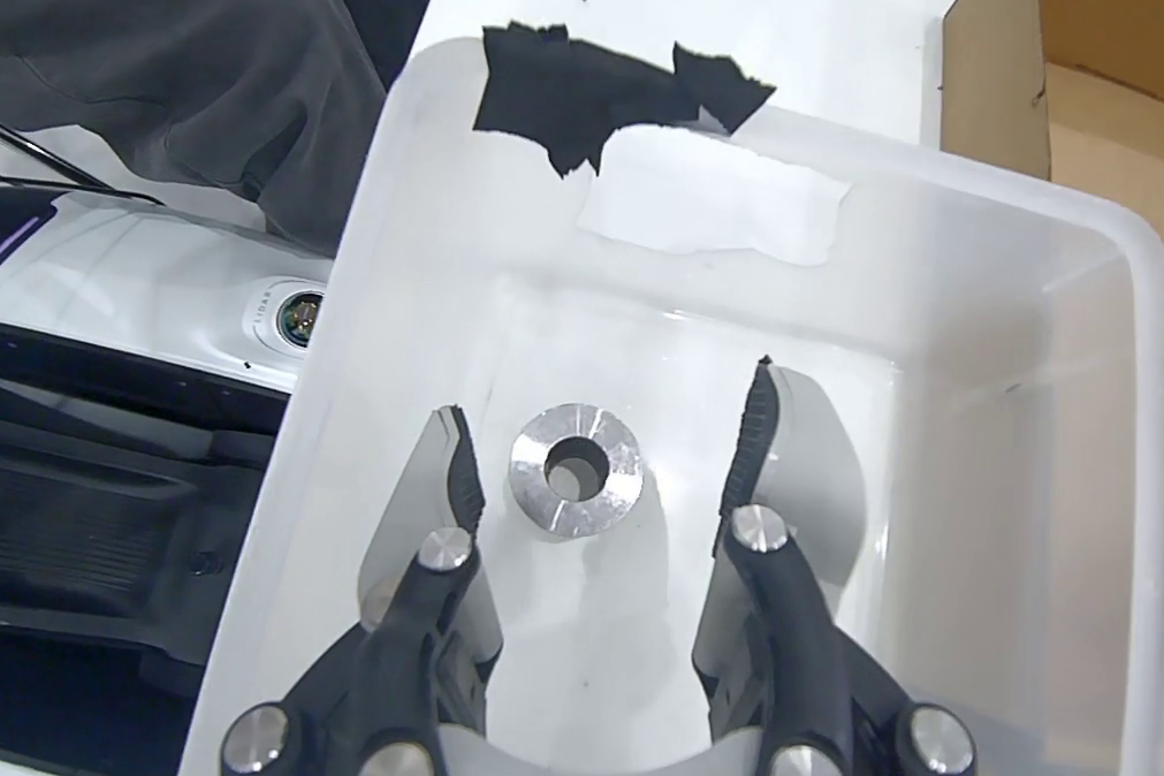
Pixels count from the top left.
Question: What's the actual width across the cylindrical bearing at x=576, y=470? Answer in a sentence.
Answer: The cylindrical bearing at x=576, y=470 measures 3.7 cm across.

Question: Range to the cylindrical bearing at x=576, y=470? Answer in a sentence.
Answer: Seen from the camera, the cylindrical bearing at x=576, y=470 lies at a depth of 16.4 cm.

